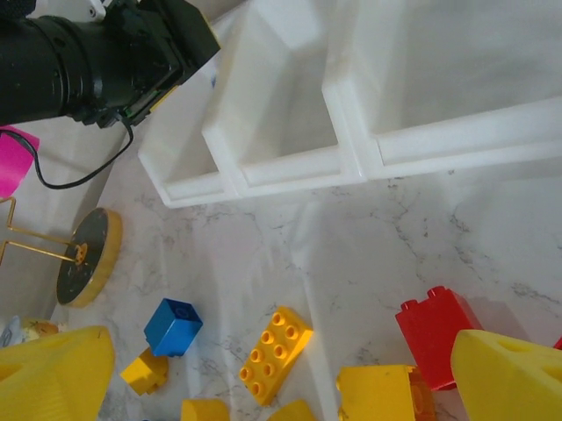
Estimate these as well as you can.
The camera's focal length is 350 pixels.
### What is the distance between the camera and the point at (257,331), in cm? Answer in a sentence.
The distance between the lens and the point at (257,331) is 27.8 centimetres.

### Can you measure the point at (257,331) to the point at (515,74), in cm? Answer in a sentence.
The point at (257,331) and the point at (515,74) are 25.6 centimetres apart.

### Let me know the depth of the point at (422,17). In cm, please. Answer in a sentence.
From where the picture was taken, the point at (422,17) is about 28.0 centimetres away.

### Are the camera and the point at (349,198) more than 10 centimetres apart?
yes

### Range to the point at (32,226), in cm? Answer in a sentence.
The camera's distance to the point at (32,226) comes out to 59.8 centimetres.

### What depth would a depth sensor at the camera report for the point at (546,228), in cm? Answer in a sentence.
The point at (546,228) lies at roughly 18.0 centimetres from the camera.

